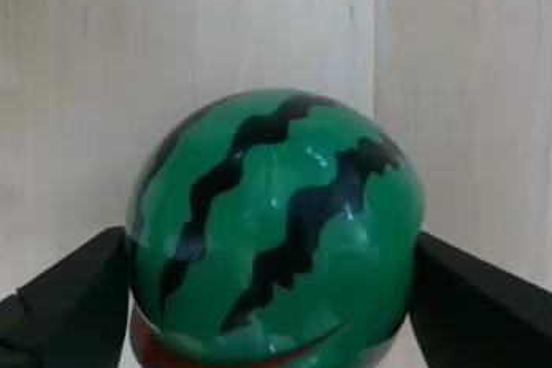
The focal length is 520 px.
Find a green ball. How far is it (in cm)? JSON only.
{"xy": [278, 207], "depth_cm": 8.5}
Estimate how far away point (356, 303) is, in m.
0.087
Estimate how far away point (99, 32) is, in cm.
13.4
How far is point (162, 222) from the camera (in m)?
0.091
